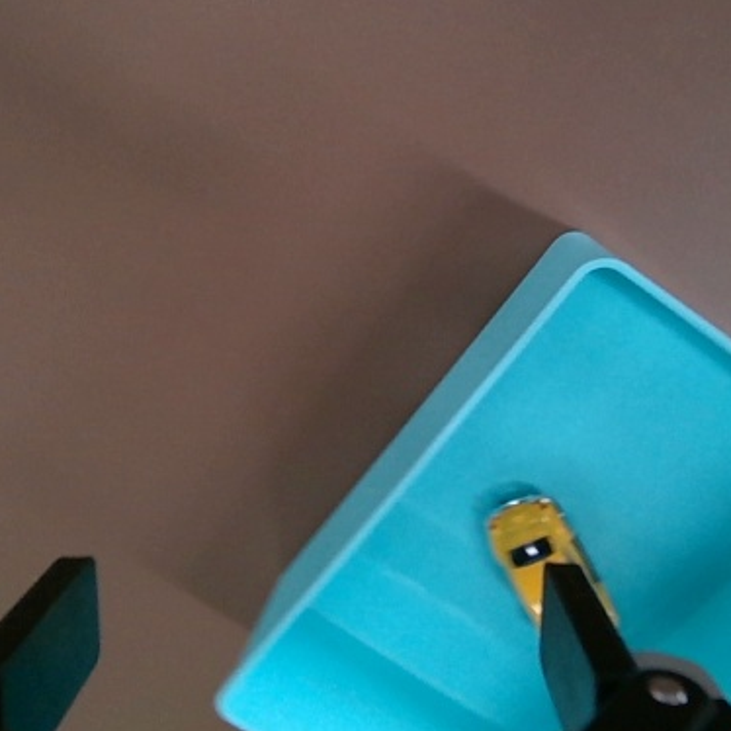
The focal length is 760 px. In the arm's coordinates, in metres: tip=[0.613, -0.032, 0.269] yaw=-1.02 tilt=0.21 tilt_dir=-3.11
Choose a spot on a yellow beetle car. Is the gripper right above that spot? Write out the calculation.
Yellow beetle car: at (530, 534)
Where the gripper would land: (403, 268)
Gap right in the picture ≈ 0.074 m
Gap up in the picture ≈ -0.150 m
Picture right, in the arm's axes = (cos(yaw), sin(yaw)) = (cos(-1.02), sin(-1.02)) = (0.523, -0.852)
Picture up, in the arm's axes = (-sin(yaw), cos(yaw)) = (0.852, 0.523)
Move = gap right × picture right + gap up × picture up = 0.074 × (0.523, -0.852) + (-0.150) × (0.852, 0.523) = (-0.089, -0.141) m
Goal = tip + move = (0.613, -0.032) + (-0.089, -0.141) = (0.524, -0.173) m
Distance to move = √((-0.089)² + (-0.141)²) = 0.167 m
Lined up (within 0.02 m)? 0.167 ≥ 0.02, so no
